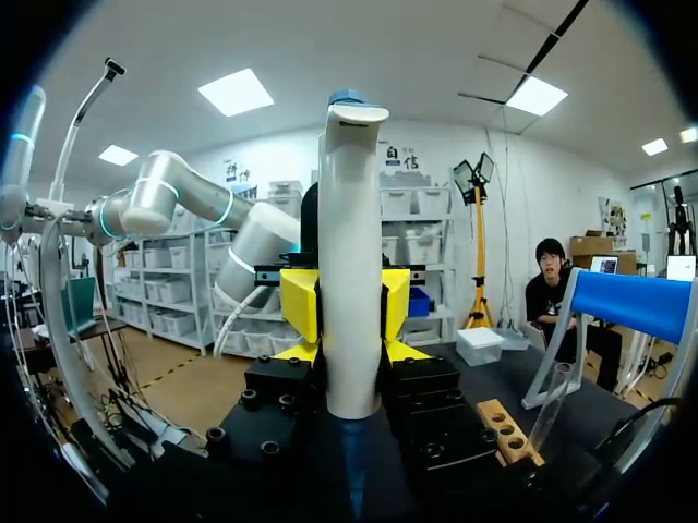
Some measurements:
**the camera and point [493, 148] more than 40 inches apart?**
Yes.

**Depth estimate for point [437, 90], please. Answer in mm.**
1754 millimeters.

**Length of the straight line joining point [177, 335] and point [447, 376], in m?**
3.085 meters.

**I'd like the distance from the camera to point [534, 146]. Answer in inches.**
87.4 inches.

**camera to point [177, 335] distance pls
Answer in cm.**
205.4 centimeters.

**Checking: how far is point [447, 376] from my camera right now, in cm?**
7.3 centimeters.

